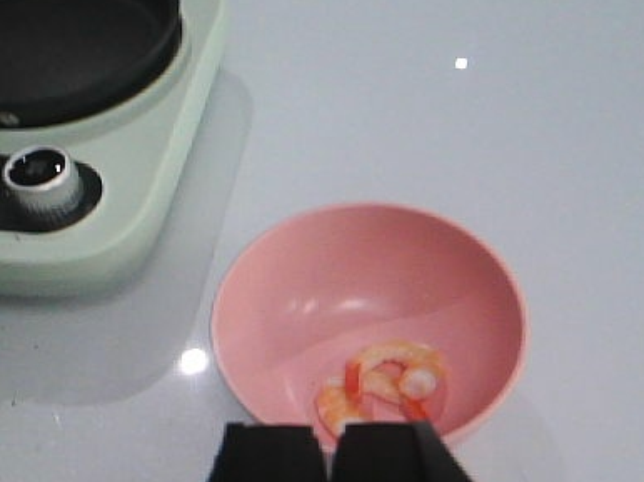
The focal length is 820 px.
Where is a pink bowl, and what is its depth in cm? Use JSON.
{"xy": [339, 279], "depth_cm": 39.9}
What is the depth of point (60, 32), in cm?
49.2
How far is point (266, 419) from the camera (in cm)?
33.3
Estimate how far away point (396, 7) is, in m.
0.596
